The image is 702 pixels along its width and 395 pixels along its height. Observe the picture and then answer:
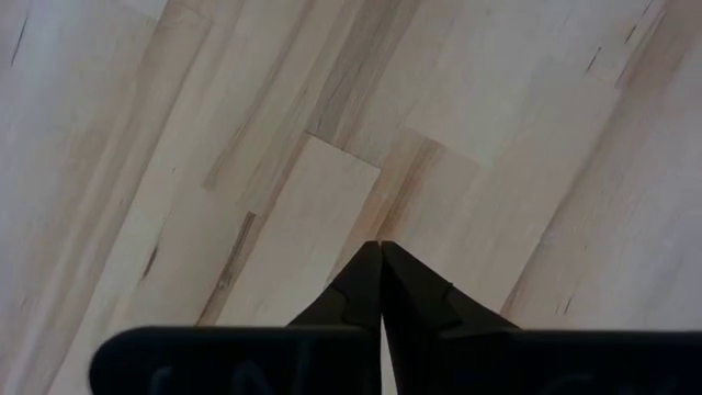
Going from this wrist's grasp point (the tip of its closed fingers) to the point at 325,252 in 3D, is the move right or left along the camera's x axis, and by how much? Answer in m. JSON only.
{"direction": "left", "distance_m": 0.025}

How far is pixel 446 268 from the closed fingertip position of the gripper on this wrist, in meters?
0.090

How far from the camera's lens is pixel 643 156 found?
183 millimetres

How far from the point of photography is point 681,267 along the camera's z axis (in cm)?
18.7

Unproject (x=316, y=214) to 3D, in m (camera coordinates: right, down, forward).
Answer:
(-0.020, 0.007, 0.188)

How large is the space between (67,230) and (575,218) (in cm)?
27.2

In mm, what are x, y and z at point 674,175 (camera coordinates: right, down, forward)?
(167, -14, 183)

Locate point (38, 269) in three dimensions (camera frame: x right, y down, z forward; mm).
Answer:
(-172, 37, 192)

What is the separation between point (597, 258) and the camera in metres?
0.187

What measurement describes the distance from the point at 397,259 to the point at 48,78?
0.691ft

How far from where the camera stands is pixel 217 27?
0.593ft

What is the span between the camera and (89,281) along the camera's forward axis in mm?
192

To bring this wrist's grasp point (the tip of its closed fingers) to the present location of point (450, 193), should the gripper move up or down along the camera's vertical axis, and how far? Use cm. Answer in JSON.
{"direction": "up", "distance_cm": 2.3}

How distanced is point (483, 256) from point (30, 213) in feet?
0.803

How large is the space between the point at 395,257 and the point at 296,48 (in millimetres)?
134

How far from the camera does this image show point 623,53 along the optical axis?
0.179m

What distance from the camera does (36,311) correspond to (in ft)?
0.636

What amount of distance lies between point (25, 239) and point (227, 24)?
6.28 inches

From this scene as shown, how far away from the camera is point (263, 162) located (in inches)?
7.32

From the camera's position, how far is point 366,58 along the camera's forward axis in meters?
0.181

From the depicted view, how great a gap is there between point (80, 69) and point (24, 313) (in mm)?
137

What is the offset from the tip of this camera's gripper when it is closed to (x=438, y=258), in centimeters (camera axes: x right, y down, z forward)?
(3.5, 1.1, 7.9)
